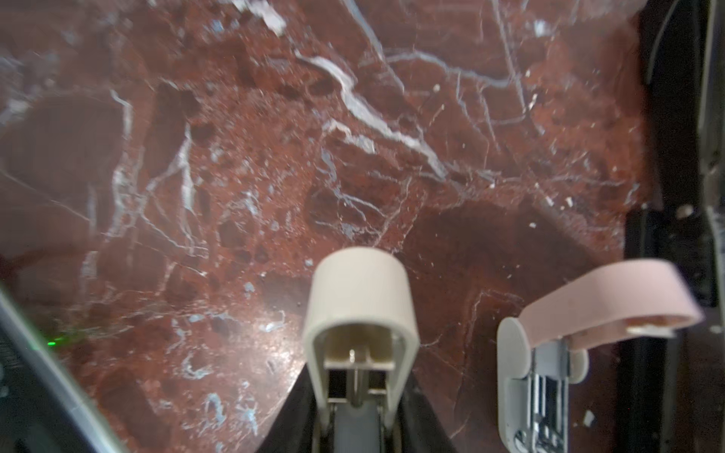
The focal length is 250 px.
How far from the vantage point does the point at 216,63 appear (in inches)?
6.91

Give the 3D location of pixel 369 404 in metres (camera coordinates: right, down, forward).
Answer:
(0.005, 0.046, 0.072)

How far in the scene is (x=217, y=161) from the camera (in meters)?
0.164

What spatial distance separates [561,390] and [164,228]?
0.230 metres

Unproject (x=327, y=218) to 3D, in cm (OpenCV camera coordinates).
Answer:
(-1.6, -0.6, 15.5)

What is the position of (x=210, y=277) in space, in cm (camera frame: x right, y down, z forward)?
(-8.5, 2.7, 15.3)

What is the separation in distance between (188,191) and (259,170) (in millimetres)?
46

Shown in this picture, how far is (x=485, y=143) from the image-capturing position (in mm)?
158

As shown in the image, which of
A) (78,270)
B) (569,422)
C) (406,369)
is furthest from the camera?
(78,270)

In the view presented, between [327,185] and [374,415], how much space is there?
0.117m

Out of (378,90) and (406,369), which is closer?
(406,369)

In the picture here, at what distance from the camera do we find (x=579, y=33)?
0.544 feet

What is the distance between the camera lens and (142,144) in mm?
169

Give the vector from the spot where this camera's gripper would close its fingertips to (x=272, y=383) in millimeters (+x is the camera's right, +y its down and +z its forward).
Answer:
(-44, 30, 48)

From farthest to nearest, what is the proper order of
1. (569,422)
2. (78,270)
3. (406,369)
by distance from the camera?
(78,270) → (569,422) → (406,369)

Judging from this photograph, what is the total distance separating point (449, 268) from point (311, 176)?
98 mm

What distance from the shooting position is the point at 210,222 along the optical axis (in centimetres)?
15.8

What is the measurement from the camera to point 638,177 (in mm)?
150

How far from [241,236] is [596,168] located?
0.709 ft

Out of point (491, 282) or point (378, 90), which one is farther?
point (378, 90)

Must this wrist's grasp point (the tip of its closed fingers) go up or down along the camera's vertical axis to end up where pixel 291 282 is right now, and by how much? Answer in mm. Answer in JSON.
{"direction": "up", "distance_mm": 21}

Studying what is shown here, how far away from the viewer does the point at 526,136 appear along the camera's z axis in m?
0.157

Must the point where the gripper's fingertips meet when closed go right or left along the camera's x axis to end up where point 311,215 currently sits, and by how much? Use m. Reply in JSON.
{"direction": "left", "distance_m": 0.025}

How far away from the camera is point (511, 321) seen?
5.01 inches

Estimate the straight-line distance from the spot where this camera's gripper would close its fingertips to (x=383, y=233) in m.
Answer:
0.077

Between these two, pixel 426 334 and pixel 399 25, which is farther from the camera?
pixel 399 25

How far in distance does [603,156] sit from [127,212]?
29.5 cm
